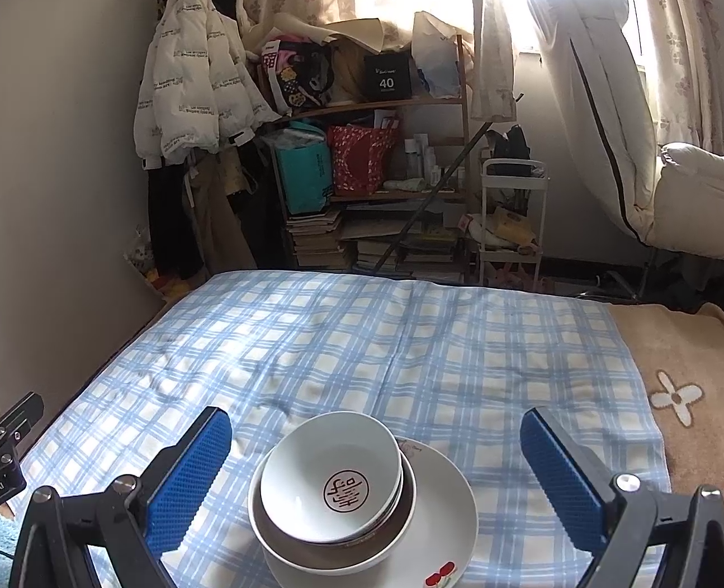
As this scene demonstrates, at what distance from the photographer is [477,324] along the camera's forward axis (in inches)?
19.46

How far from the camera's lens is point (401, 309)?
1.823ft

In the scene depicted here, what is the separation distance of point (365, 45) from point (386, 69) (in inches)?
4.24

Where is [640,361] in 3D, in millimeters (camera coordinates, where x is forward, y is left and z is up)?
(359, -388, -90)

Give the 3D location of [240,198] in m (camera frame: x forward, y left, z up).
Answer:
(1.266, 0.478, 0.379)

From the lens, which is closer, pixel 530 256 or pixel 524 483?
pixel 524 483

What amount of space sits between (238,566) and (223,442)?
0.830 feet

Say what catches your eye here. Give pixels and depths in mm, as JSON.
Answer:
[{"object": "blue checked cloth", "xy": [377, 342], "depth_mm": 494}, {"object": "cluttered shelf", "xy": [377, 175], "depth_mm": 1147}, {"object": "larger bowl", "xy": [321, 551], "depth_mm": 196}]

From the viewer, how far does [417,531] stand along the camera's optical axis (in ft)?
0.83

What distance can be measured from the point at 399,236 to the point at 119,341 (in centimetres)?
120.9

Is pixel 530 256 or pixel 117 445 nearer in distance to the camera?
pixel 117 445

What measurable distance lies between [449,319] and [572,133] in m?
0.74

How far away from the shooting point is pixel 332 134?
1086 millimetres

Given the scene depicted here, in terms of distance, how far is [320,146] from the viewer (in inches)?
42.89

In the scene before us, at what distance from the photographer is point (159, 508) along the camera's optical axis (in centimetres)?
6.0

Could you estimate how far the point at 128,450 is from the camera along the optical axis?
0.34 metres

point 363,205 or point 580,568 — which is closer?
point 580,568

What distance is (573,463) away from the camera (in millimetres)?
66
